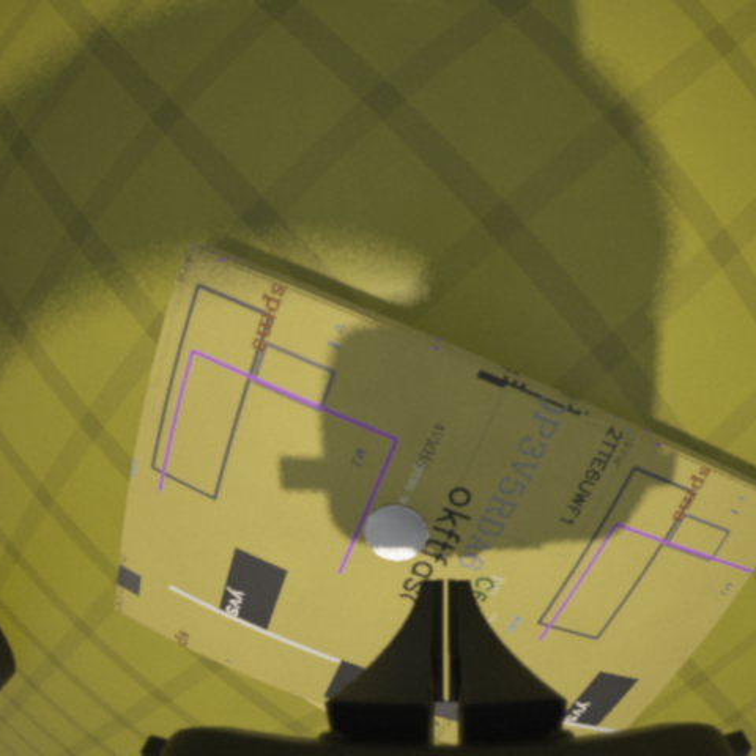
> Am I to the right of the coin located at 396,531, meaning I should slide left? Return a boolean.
True
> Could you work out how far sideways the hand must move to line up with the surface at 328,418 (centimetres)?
3.4 centimetres to the left
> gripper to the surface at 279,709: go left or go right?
Left
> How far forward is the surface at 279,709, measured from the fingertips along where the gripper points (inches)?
1.7 inches
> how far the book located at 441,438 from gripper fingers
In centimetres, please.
4.5 centimetres
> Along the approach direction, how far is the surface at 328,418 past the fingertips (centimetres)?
2.3 centimetres
